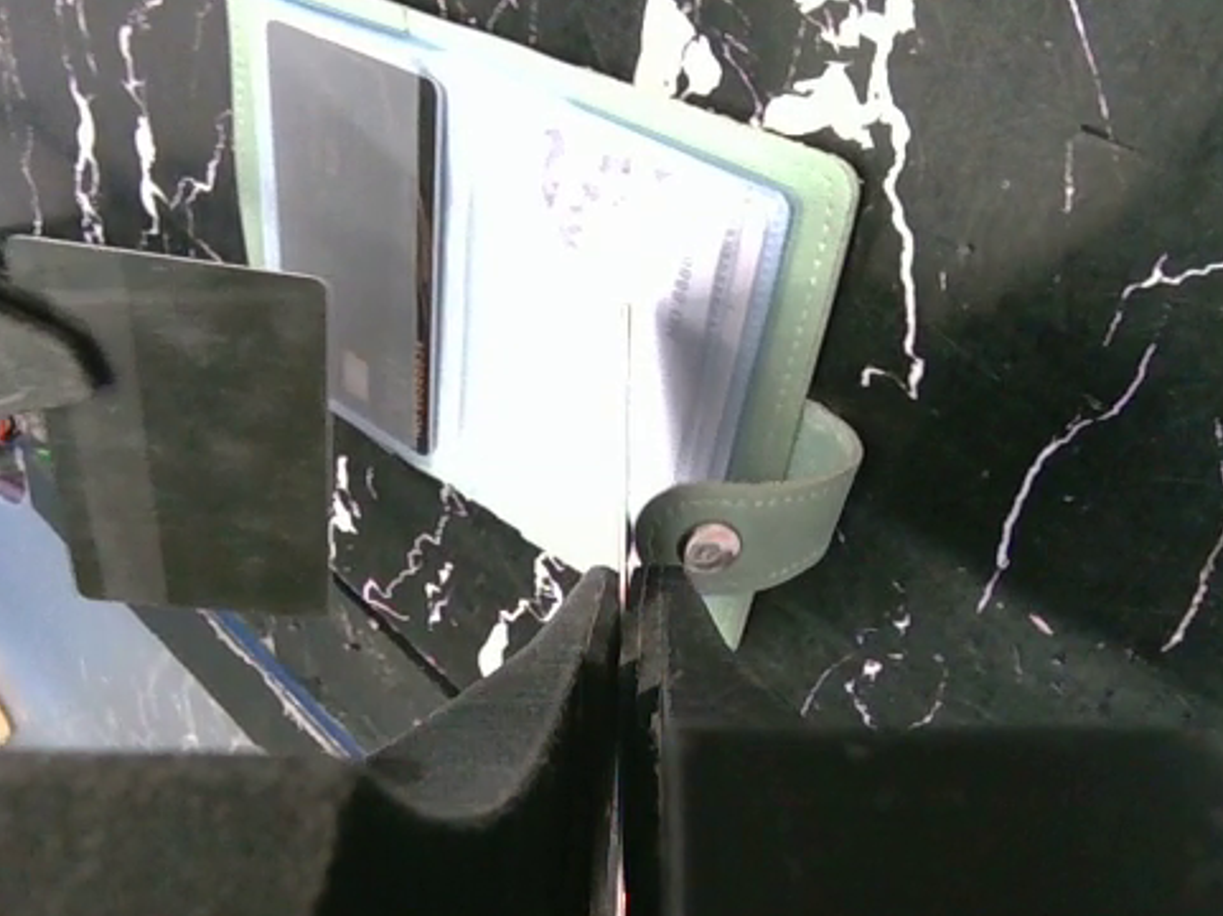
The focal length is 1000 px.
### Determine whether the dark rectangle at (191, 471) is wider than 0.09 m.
No.

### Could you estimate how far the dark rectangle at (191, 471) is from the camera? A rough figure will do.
20 cm or so.

